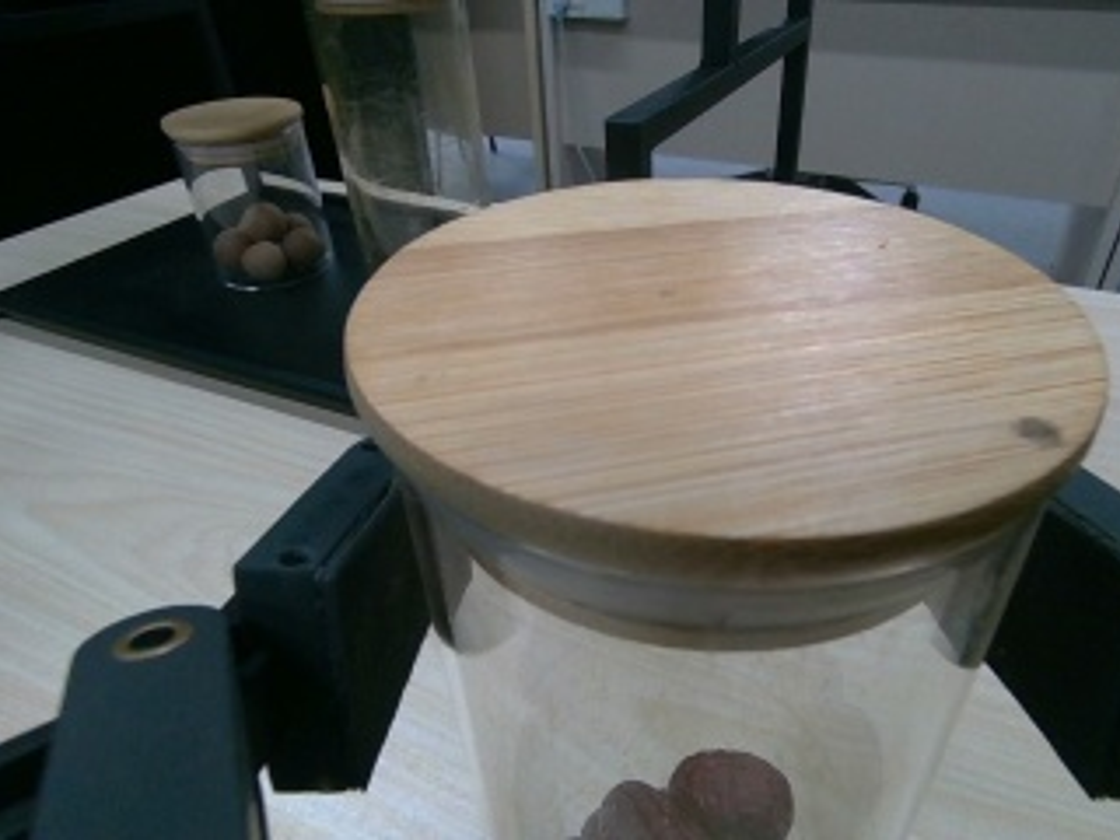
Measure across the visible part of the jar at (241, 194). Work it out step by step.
Physical size ≈ 6.2 cm
Edge pixels: (192, 206), (311, 178)
Size in the image = √((311 − 192)² + (206 − 178)²) = 122 px
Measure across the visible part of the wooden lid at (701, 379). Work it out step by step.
Physical size ≈ 5.3 cm
Edge pixels: (351, 379), (1104, 379)
Size in the image = 1104 − 351 = 753 px
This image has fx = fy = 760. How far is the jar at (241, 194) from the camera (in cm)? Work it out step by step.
Distance = focal length × physical size / size in the image = 760 × 6.2 / 122 = 38.6 cm
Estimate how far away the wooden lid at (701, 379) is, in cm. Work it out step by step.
Distance = focal length × physical size / size in the image = 760 × 5.3 / 753 = 5.3 cm
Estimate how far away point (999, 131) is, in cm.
139.3
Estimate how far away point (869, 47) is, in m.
1.41
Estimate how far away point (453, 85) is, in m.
0.32
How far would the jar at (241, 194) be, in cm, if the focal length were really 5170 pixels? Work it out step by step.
Distance = focal length × physical size / size in the image = 5170 × 6.2 / 122 = 262.7 cm
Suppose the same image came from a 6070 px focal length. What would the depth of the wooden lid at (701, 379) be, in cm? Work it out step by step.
Distance = focal length × physical size / size in the image = 6070 × 5.3 / 753 = 42.7 cm
